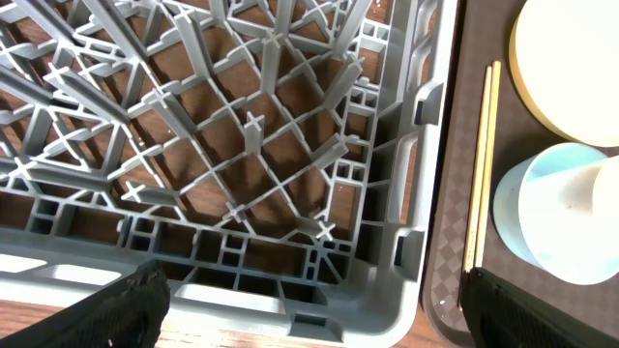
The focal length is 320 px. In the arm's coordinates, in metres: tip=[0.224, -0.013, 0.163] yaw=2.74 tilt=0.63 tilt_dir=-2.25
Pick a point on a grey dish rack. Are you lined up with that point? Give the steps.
Grey dish rack: pixel (349, 308)
Spot straight below the gripper: (270, 244)
Error right in the image: about 0.047 m
Error up in the image: about -0.037 m
Image right, in the arm's axes = (cos(yaw), sin(yaw)) = (cos(2.74), sin(2.74)) = (-0.920, 0.391)
Image up, in the arm's axes = (-sin(yaw), cos(yaw)) = (-0.391, -0.920)
Move = error right * image right + error up * image up = 0.047 * (-0.920, 0.391) + (-0.037) * (-0.391, -0.920) = (-0.029, 0.052) m
New position = tip + move = (0.224, -0.013) + (-0.029, 0.052) = (0.195, 0.039) m
Distance to move = sqrt((-0.029)^2 + 0.052^2) = 0.060 m
Lined up (within 0.02 m)? 0.060 >= 0.02, so no
